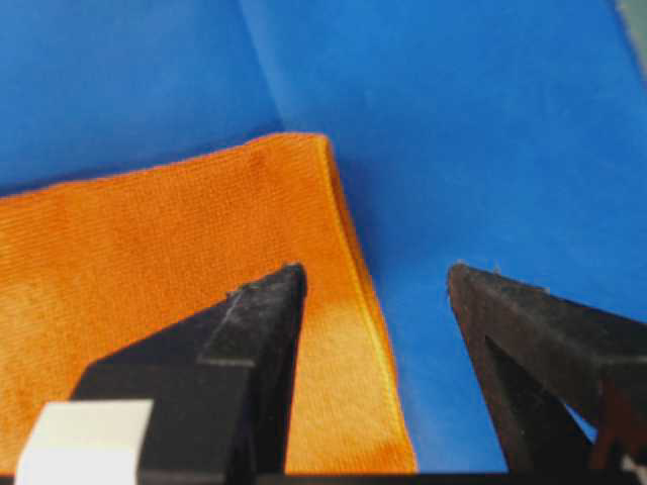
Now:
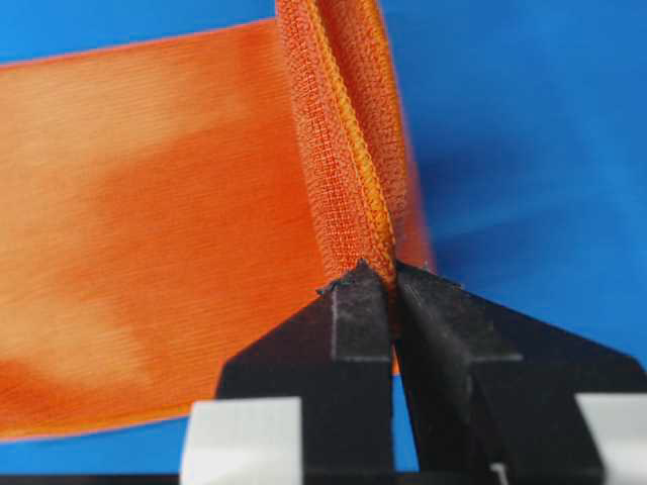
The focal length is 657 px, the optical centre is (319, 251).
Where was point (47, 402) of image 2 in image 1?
out of view
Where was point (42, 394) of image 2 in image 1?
out of view
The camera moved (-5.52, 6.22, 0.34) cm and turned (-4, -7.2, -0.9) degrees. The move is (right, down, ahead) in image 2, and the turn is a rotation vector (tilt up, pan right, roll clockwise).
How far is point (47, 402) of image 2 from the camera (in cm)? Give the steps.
Match in image 1: out of view, so can't triangulate
Depth by eye ≈ 21.9 cm
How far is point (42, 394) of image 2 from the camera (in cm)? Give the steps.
Match in image 1: out of view, so can't triangulate
Depth by eye ≈ 21.9 cm
